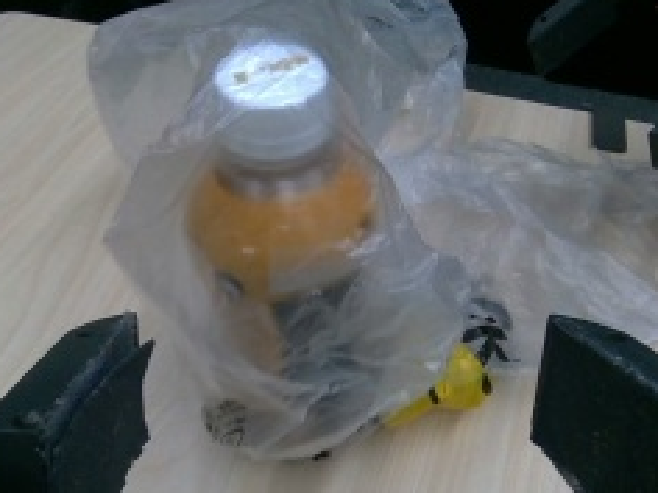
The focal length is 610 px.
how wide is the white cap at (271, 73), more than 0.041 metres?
no
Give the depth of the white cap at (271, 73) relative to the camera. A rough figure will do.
I'd say 15 centimetres.
